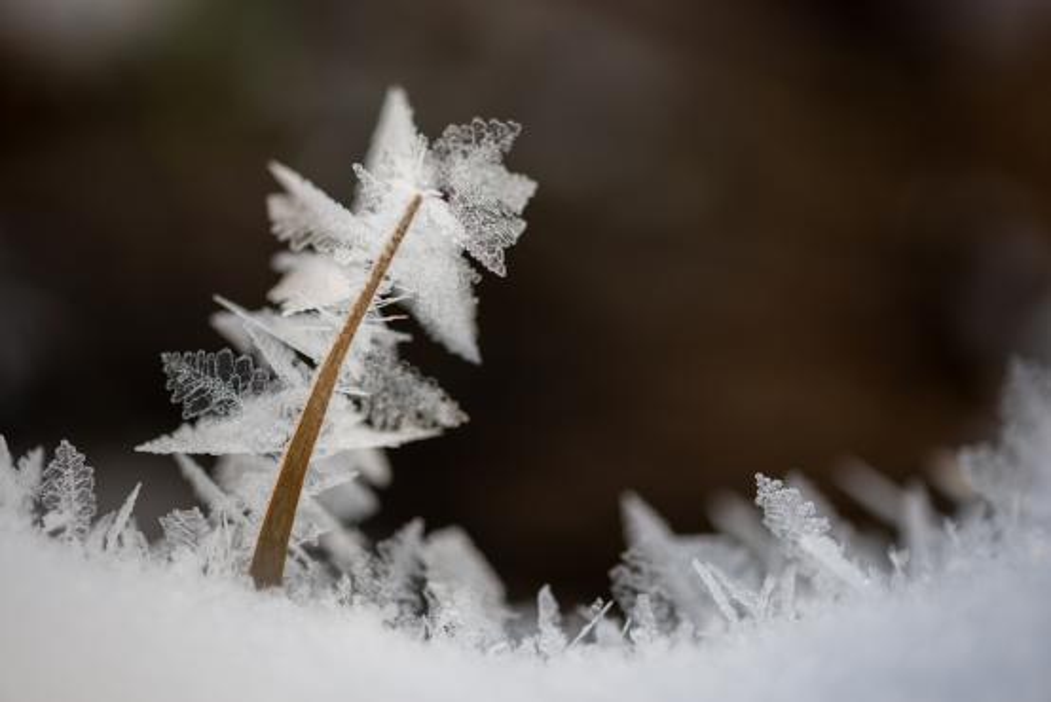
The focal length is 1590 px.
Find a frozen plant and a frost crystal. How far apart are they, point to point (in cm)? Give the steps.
Frozen plant: at (344, 321), depth: about 9.2 cm
Frost crystal: at (211, 382), depth: about 9.5 cm
Gap across the image: about 0.9 cm
Depth gap = 9.5 - 9.2 = 0.3 cm
Distance = sqrt(gap across the image^2 + depth gap^2) = sqrt(0.9^2 + 0.3^2) = 0.9 cm
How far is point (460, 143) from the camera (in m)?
0.093
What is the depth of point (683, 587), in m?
0.116
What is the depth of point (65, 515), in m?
0.090
